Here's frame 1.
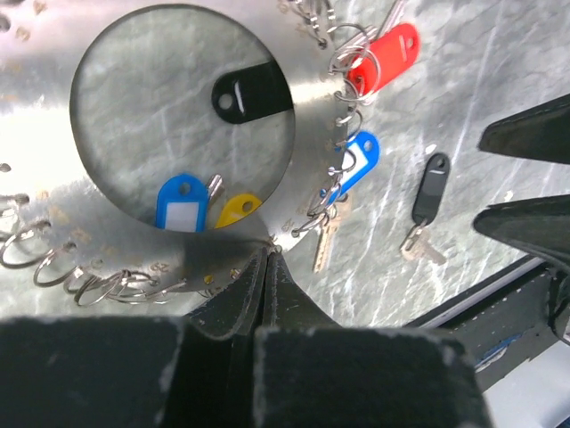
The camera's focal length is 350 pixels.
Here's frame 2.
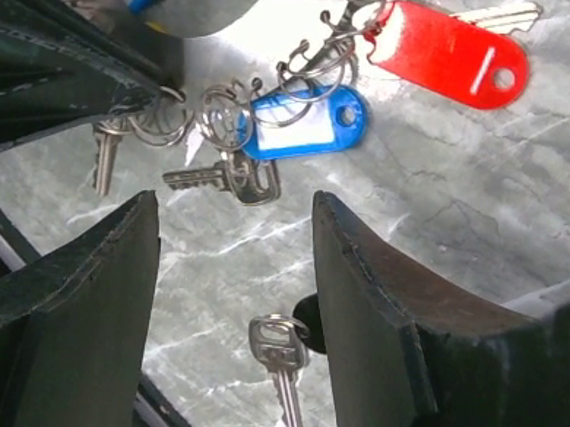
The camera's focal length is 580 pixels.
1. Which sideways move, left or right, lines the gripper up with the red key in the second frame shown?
right
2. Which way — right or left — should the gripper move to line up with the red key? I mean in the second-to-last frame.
right
